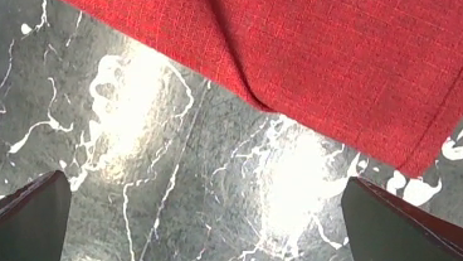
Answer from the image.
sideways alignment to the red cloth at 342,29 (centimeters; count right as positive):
6.2
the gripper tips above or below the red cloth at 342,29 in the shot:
below
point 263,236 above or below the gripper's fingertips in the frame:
below
